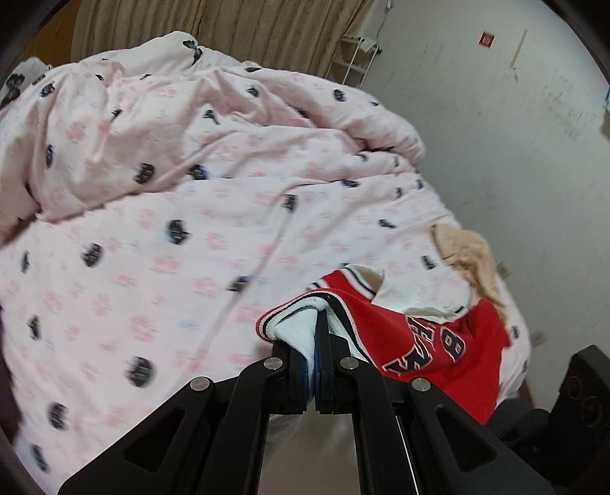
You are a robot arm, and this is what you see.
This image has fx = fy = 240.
| camera depth of the spot at <154, 171> | 10 inches |
| camera-to-spot at <239, 91> distance | 12 inches |
| farther of the spot at <287, 165> and the spot at <210, 182> | the spot at <287, 165> |
